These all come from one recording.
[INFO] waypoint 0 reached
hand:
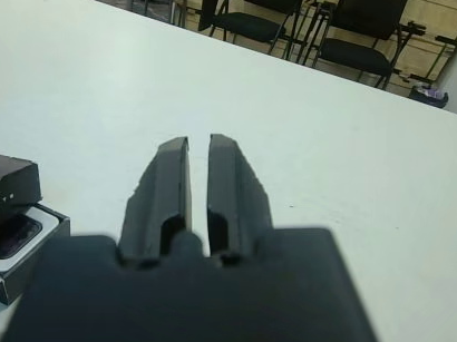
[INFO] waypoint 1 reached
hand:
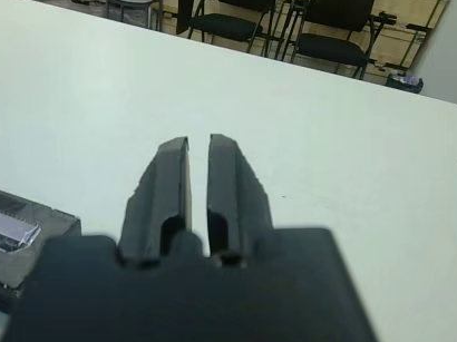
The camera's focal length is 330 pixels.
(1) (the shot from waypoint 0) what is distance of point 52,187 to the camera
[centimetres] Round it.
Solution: 23 centimetres
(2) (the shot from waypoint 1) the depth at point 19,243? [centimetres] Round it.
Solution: 17 centimetres
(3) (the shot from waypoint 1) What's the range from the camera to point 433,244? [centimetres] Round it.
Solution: 29 centimetres
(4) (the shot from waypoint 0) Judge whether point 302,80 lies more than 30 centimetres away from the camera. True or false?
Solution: true
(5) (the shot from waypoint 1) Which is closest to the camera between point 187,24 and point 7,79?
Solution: point 7,79
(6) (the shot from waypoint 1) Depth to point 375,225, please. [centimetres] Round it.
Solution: 29 centimetres
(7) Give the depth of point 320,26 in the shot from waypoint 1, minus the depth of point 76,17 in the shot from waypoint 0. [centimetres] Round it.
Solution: 182 centimetres
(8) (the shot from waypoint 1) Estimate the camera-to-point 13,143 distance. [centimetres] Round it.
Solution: 28 centimetres
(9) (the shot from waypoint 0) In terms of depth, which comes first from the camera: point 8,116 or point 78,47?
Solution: point 8,116
